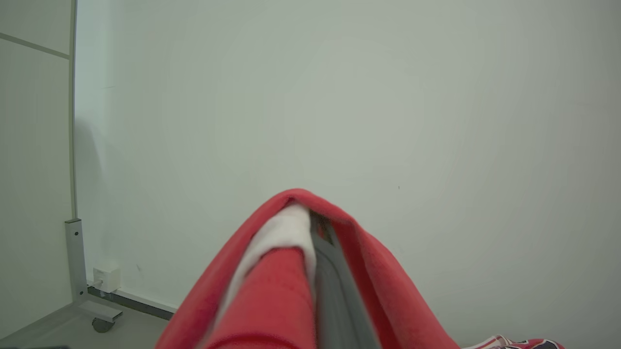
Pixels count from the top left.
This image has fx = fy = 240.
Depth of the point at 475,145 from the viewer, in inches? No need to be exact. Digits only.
22

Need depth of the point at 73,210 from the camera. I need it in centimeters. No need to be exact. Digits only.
78

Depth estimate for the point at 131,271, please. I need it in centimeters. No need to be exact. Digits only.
91

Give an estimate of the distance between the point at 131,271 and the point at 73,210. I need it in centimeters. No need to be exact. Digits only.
30

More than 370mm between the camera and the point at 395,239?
Yes.

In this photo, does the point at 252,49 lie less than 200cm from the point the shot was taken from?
Yes.

